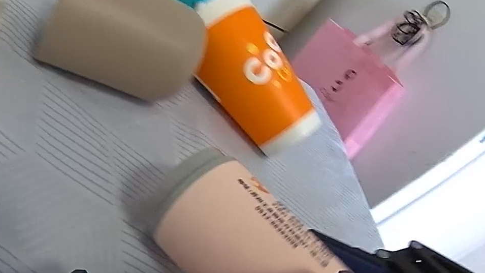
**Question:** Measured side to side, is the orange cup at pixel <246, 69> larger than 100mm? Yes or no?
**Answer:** No

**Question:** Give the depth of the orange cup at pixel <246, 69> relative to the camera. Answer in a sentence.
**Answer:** Its depth is about 292mm.

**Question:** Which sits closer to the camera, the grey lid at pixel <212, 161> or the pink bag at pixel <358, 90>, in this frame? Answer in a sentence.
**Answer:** The closer one is the grey lid.

